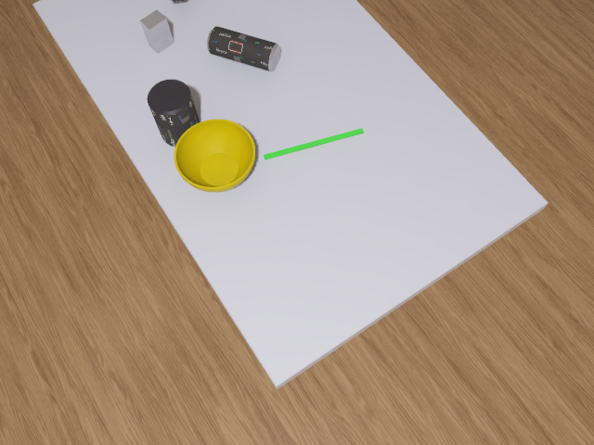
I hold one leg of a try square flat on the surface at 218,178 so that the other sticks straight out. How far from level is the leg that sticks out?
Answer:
90 deg
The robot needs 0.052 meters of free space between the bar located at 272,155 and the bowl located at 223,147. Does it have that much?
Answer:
nope
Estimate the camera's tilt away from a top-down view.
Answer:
25 deg
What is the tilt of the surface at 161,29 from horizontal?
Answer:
90 deg
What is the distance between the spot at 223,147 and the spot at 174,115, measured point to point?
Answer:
0.115 meters
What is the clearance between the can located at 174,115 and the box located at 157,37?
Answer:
0.154 meters
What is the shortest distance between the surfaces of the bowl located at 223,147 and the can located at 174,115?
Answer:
0.006 meters
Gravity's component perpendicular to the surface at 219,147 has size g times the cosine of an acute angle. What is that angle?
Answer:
45 deg
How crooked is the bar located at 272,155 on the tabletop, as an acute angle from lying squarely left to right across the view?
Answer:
17 deg
